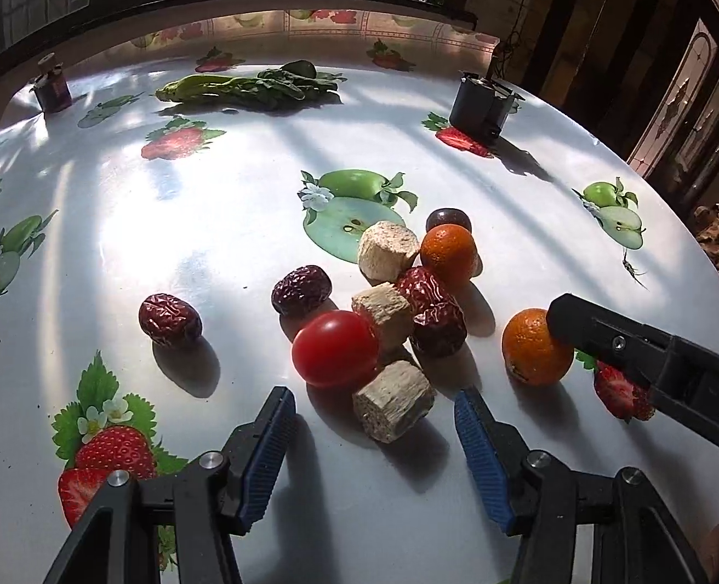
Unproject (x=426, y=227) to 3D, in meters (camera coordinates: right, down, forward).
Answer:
(0.038, -0.037, 0.189)

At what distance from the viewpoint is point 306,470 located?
0.111m

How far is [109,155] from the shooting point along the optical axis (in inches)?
8.58

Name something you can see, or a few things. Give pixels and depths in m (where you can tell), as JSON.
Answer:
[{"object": "small jar", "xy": [53, 89]}, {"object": "cherry tomato", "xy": [336, 349], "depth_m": 0.118}, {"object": "dark plum", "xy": [448, 219]}, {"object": "black container", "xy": [481, 106], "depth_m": 0.282}, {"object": "fruit-print tablecloth", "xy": [169, 221], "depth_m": 0.176}]

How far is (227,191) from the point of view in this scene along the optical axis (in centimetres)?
19.8

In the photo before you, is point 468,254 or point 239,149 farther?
point 239,149

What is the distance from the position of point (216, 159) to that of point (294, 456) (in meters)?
0.208

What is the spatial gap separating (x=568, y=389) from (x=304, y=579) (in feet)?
0.493

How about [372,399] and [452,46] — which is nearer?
[372,399]

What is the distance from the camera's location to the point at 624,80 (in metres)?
0.821

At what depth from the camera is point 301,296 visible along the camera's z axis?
14.3 cm

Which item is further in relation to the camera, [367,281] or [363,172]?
[363,172]

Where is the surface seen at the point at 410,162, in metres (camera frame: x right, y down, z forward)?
(0.040, -0.103, 0.251)

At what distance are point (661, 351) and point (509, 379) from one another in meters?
0.084

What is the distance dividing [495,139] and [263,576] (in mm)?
392

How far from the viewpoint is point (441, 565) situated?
0.092 meters

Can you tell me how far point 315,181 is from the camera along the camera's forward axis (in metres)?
0.216

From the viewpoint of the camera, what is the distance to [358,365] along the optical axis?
0.119 metres
